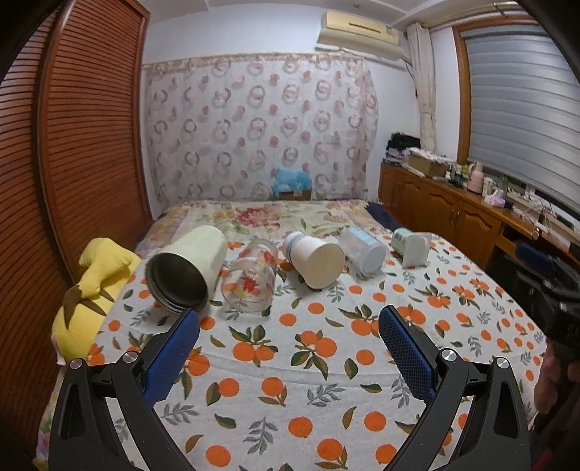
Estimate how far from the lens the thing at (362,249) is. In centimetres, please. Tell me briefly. Somewhere near 33.2 cm.
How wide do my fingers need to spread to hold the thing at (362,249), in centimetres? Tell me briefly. The thing at (362,249): about 5.2 cm.
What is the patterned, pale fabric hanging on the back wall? a curtain
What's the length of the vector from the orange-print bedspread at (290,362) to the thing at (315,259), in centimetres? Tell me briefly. 13.7 cm
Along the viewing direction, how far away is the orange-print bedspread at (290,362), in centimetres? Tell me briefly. Somewhere near 20.9 cm.
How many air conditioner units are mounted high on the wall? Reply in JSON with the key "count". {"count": 1}
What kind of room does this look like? a bedroom
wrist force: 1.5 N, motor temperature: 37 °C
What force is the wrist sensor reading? 1.5 N
